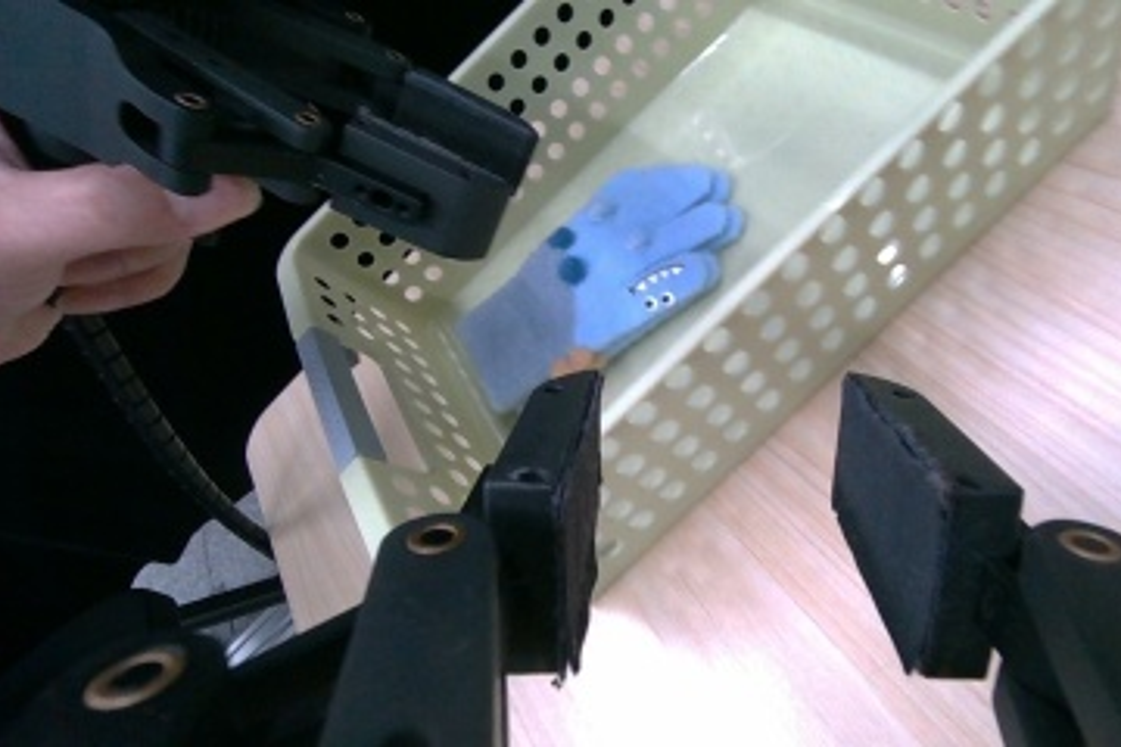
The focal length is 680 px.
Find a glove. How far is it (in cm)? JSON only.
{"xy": [618, 281], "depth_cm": 28.9}
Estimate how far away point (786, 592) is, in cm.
22.4
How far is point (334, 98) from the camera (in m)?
0.199
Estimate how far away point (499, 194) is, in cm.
17.2
